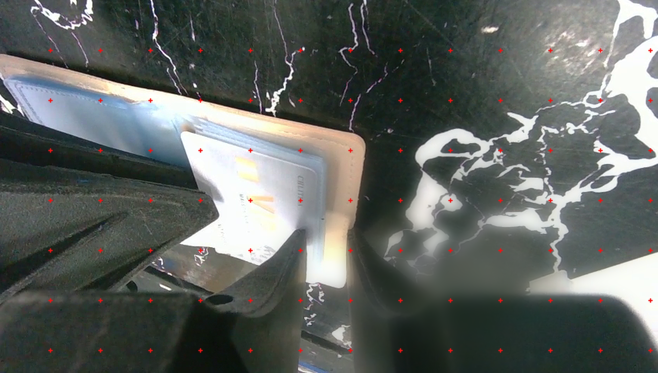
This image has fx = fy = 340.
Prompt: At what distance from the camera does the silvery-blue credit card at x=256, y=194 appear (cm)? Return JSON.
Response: {"value_cm": 14.1}

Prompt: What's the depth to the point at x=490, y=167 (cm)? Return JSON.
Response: {"value_cm": 10.4}

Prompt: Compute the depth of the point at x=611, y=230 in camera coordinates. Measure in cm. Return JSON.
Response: {"value_cm": 10.6}

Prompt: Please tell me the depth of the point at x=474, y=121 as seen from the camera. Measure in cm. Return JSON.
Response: {"value_cm": 9.5}

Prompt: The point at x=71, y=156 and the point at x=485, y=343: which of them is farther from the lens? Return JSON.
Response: {"value": "point at x=71, y=156"}

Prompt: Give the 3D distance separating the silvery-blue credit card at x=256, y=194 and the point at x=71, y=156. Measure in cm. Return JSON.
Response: {"value_cm": 6.7}

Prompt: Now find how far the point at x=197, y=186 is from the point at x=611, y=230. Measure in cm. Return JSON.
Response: {"value_cm": 15.7}

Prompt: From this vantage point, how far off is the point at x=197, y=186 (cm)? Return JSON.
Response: {"value_cm": 15.2}

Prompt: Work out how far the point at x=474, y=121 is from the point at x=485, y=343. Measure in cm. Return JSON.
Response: {"value_cm": 7.7}

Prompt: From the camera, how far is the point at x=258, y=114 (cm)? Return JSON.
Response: {"value_cm": 11.9}

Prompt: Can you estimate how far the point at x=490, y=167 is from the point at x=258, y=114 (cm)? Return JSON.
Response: {"value_cm": 7.9}

